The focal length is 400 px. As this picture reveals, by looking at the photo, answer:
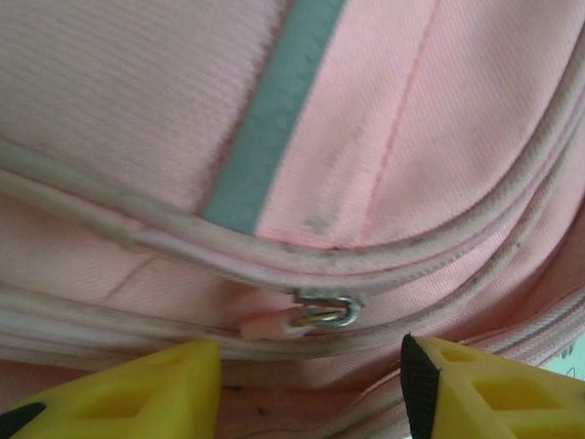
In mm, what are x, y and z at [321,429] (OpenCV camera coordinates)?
(8, 55, 106)

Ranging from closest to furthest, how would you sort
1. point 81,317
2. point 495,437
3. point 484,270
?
1. point 495,437
2. point 81,317
3. point 484,270

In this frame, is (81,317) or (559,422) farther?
(81,317)

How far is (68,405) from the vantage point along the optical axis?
0.216ft

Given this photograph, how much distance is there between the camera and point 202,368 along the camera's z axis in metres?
0.081

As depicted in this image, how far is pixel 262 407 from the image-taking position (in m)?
0.107

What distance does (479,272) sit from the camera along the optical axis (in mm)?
107

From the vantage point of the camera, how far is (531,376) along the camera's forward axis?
69 mm

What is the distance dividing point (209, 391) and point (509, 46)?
0.101 metres

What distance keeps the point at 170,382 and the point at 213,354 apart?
0.017 meters

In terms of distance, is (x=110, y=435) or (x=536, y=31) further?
(x=536, y=31)

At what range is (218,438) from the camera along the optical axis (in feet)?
0.324

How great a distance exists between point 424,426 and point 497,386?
0.059 ft

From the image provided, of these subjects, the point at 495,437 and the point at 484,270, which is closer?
the point at 495,437

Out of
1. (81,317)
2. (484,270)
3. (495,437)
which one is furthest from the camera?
(484,270)

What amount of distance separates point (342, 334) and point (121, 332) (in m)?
0.051

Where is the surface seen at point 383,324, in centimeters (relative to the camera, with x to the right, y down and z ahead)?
(2.3, 2.7, 10.2)

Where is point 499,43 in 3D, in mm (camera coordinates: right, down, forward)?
(46, -39, 86)

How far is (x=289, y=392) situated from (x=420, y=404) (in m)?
0.040

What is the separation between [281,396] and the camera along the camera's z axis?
0.359ft

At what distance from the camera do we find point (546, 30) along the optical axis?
84 mm

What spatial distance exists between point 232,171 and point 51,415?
47 mm

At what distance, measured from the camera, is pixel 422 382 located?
8.1 cm
